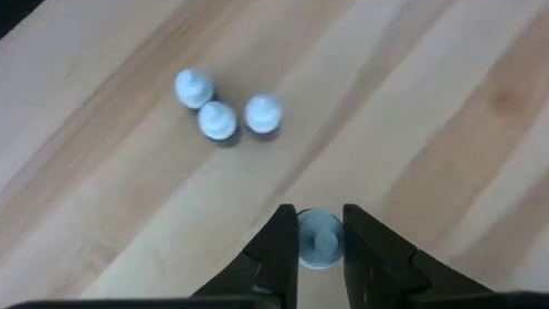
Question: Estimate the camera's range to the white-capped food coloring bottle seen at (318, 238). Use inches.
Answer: It's 4.0 inches away.

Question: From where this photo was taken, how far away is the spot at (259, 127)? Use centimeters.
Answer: 17.9 centimeters from the camera.

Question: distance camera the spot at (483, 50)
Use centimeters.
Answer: 22.1 centimeters, roughly.

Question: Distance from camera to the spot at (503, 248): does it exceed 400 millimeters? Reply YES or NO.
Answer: NO

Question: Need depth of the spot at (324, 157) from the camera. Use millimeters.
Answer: Close to 210 millimeters.

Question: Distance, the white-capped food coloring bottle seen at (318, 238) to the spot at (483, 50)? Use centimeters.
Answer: The distance is about 19.1 centimeters.

